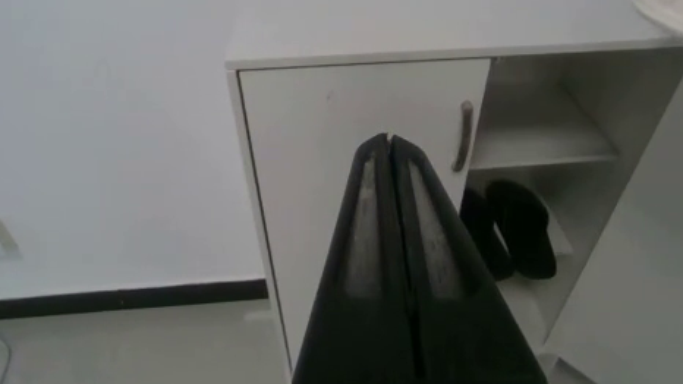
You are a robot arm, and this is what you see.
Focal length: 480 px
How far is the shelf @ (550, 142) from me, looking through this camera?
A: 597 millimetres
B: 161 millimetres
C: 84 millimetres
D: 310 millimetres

A

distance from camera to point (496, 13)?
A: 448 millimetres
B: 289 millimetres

A

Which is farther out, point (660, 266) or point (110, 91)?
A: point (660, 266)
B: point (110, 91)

B

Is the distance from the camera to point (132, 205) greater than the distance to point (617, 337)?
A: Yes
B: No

A

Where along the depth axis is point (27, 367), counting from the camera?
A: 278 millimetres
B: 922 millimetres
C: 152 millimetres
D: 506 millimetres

B

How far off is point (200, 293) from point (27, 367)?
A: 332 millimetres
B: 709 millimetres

A

